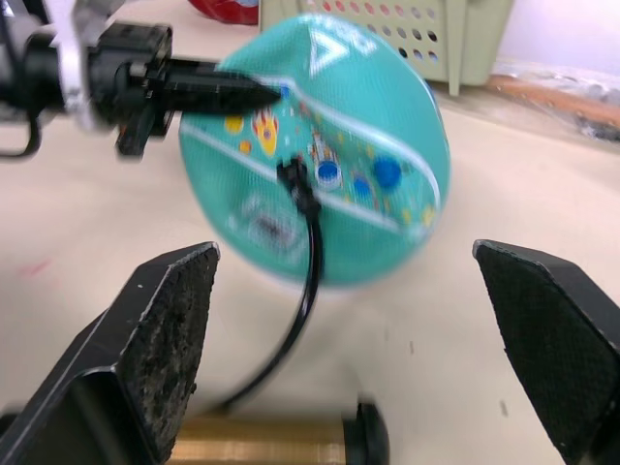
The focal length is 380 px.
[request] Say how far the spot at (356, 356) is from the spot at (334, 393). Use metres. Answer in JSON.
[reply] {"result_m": 0.027}
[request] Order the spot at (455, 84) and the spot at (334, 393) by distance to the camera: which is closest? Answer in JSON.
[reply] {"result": "spot at (334, 393)"}
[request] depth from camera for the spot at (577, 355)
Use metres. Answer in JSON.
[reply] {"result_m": 0.064}
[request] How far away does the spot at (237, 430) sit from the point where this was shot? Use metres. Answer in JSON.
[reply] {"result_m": 0.189}
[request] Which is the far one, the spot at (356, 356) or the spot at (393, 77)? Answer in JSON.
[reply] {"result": "spot at (356, 356)"}
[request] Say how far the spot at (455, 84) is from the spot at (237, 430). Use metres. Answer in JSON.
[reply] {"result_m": 0.402}
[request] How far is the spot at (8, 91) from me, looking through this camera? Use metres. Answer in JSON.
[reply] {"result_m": 0.198}
